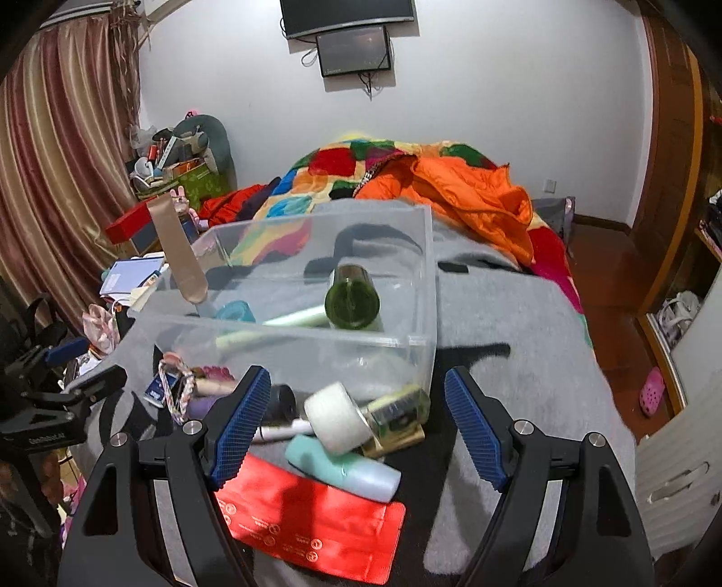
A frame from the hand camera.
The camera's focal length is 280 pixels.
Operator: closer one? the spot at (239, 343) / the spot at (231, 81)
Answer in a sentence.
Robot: In the depth comparison of the spot at (239, 343) and the spot at (231, 81), the closer one is the spot at (239, 343).
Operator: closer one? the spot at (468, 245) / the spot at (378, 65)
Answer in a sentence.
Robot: In the depth comparison of the spot at (468, 245) and the spot at (378, 65), the closer one is the spot at (468, 245).
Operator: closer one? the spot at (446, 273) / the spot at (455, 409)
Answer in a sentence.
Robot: In the depth comparison of the spot at (446, 273) and the spot at (455, 409), the closer one is the spot at (455, 409).
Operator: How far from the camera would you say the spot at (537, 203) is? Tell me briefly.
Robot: The spot at (537, 203) is at a depth of 1330 mm.
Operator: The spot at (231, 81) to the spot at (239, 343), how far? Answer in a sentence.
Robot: Going straight from the spot at (231, 81) to the spot at (239, 343) covers 1974 mm.
